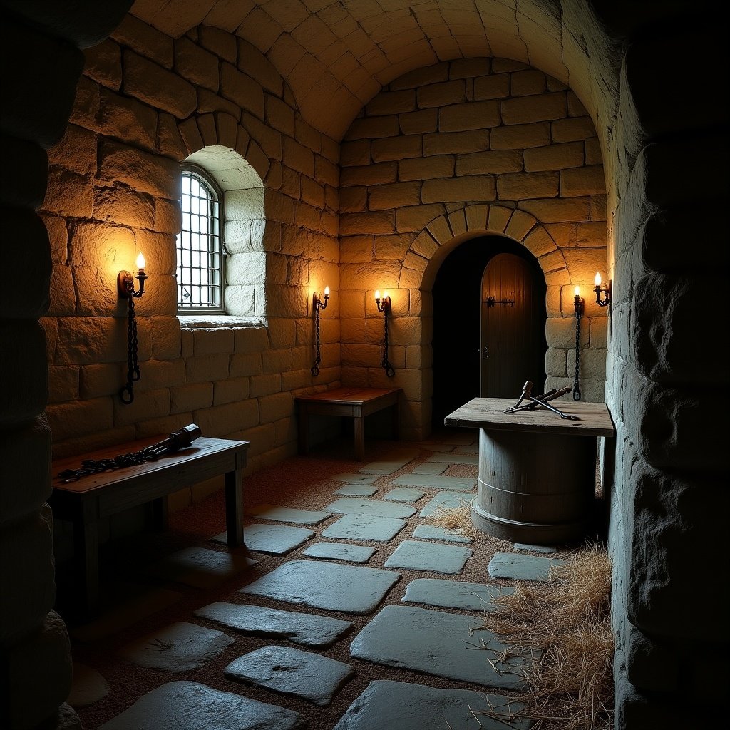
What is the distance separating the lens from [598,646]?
236cm

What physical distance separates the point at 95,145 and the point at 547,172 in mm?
4126

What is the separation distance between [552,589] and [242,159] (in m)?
3.91

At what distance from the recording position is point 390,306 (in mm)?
6555

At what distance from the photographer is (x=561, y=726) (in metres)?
2.01

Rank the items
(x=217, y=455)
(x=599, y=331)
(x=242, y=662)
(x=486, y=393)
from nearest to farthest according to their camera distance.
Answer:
(x=242, y=662), (x=217, y=455), (x=599, y=331), (x=486, y=393)

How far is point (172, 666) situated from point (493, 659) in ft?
4.15

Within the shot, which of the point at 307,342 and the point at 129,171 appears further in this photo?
the point at 307,342

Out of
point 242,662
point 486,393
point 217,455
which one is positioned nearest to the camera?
point 242,662

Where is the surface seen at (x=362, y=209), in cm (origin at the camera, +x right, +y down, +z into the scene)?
(-3, -169, 662)

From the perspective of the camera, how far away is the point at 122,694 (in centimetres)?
221

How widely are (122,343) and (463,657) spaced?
2672 mm

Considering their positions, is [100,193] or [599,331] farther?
[599,331]

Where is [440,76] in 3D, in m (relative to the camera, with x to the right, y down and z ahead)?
(0.79, -3.00, 6.31)

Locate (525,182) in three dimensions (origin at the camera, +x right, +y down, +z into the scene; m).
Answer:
(1.58, -1.79, 5.97)

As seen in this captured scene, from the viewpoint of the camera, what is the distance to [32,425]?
140 centimetres

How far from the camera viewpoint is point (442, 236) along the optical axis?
248 inches

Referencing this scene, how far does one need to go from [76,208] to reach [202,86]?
1.59m

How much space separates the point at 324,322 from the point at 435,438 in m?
1.83

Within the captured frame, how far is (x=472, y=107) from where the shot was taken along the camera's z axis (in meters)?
6.18

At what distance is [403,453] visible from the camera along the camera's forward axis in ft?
19.9

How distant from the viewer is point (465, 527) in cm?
389
